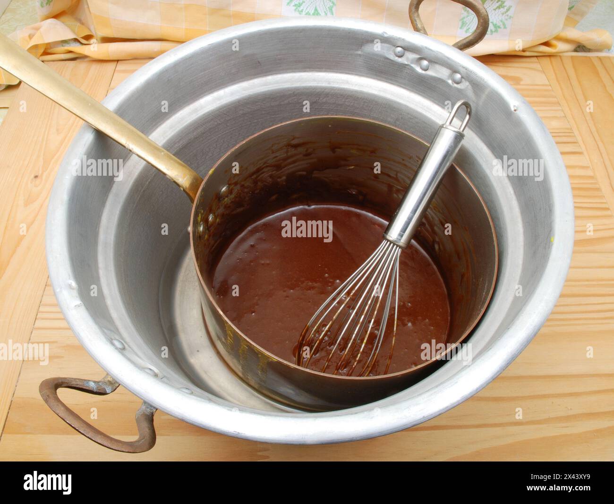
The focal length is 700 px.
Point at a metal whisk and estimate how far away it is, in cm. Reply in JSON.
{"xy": [377, 274], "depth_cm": 51.8}
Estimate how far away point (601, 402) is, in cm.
51.0
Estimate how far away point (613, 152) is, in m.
0.61
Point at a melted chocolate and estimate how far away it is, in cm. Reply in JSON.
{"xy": [313, 272], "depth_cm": 54.3}
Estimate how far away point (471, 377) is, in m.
0.39
